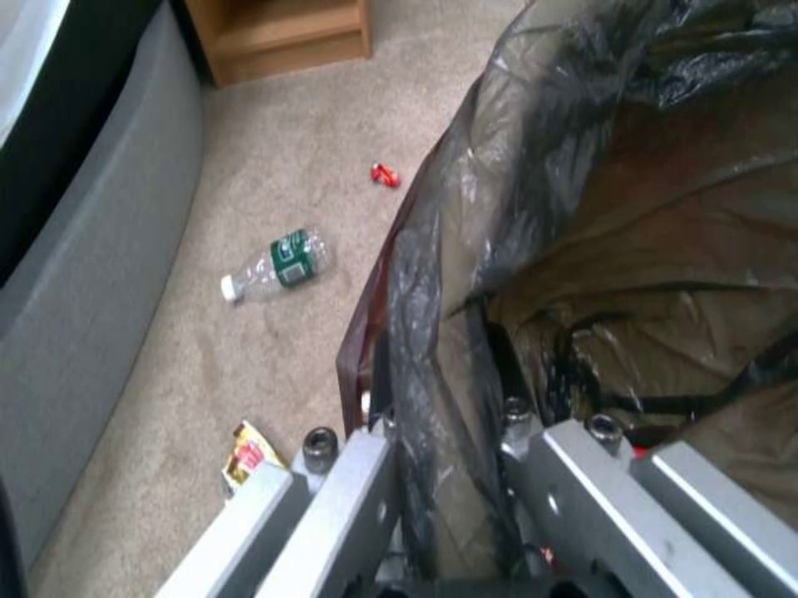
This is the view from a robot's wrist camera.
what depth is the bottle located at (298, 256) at approximately 68.6 centimeters
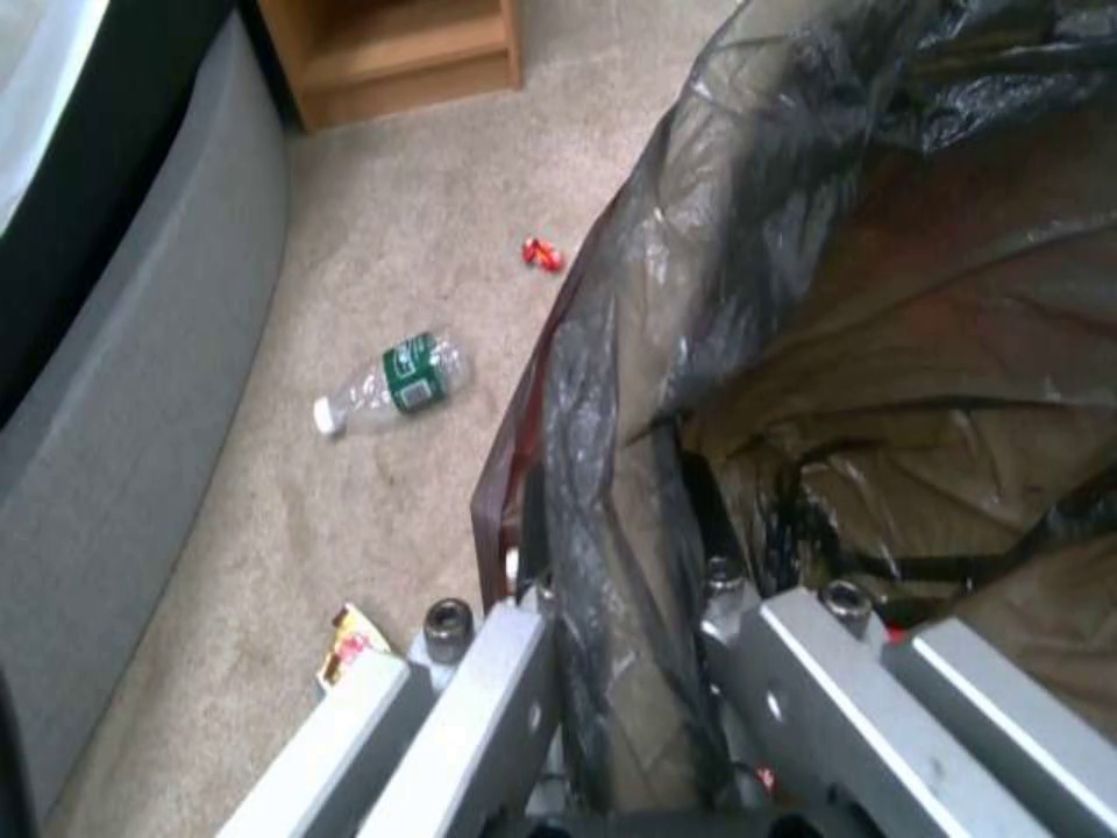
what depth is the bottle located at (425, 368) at approximately 68.5 centimeters
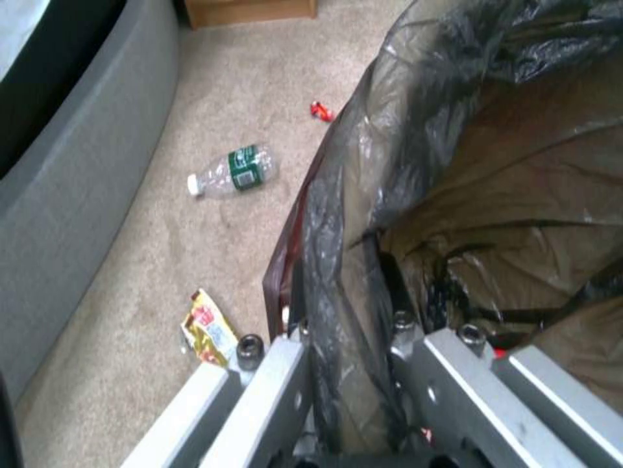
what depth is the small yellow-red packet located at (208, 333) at approximately 54.1 centimeters
